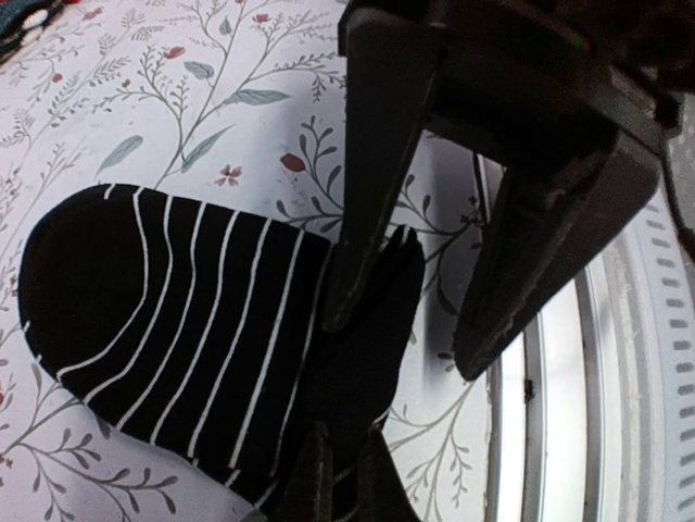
Please tell me the depth of the surface at (x=446, y=240) as seen from the camera.
A: 21.3 cm
B: 13.5 cm
C: 8.5 cm

B: 13.5 cm

Does the surface at (x=224, y=342) fall at a range of less than 20 cm from the camera?
A: Yes
B: No

A: Yes

Depth estimate for the socks at (x=164, y=315), please.
A: 5.8 cm
B: 10.7 cm
C: 36.7 cm
D: 19.8 cm

B: 10.7 cm

Can you tell how far the surface at (x=213, y=222) is from the camera?
A: 8.1 cm
B: 16.9 cm
C: 11.7 cm

C: 11.7 cm

What's the depth of the surface at (x=65, y=465) in this frame?
A: 8.7 cm
B: 16.9 cm

A: 8.7 cm

What depth does the camera see the surface at (x=540, y=506) at?
A: 9.6 cm
B: 5.3 cm

A: 9.6 cm

Determine whether the surface at (x=206, y=84) is positioned farther from the camera than the surface at (x=631, y=77).
A: No
B: Yes

B: Yes

